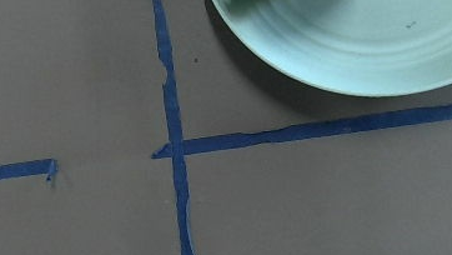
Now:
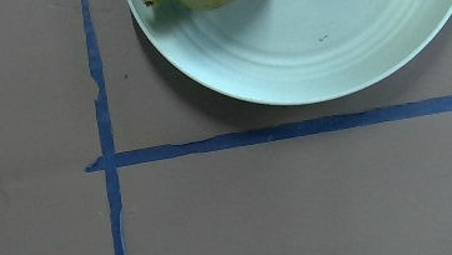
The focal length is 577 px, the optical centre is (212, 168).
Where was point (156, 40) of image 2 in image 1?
[232, 23]
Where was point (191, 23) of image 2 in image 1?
[269, 5]
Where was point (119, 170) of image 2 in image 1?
[187, 158]
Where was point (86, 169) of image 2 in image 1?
[152, 155]
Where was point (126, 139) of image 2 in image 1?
[195, 126]
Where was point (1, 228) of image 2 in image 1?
[64, 213]
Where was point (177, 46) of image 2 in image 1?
[254, 30]
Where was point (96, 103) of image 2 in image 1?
[164, 87]
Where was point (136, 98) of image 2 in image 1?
[207, 83]
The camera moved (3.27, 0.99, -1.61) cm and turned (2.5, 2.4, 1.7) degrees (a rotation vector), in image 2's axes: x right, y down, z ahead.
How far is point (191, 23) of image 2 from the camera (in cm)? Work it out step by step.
Match in image 1: (269, 5)
Lens distortion: small
With the camera's turn undone = (269, 5) rotated by (-2.5, -2.4, -1.7) degrees = (240, 31)
Shift in x = 240 - 191 = 49 px
Pixels from centre = 240 - 212 = 28 px
Depth = (focal length * move right - pixels from centre * move ahead) / shift = (577 * 3.27 - 28 * (-1.61)) / 49 = (1886.79 - (-45.08)) / 49 = 1931.87 / 49 = 39.4 cm
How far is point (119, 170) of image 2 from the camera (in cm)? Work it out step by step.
Match in image 1: (187, 158)
Lens distortion: small
With the camera's turn undone = (187, 158) rotated by (-2.5, -2.4, -1.7) degrees = (163, 184)
Shift in x = 163 - 119 = 44 px
Pixels from centre = 163 - 212 = -49 px
Depth = (focal length * move right - pixels from centre * move ahead) / shift = (577 * 3.27 - (-49) * (-1.61)) / 44 = (1886.79 - 78.89) / 44 = 1807.9 / 44 = 41.1 cm
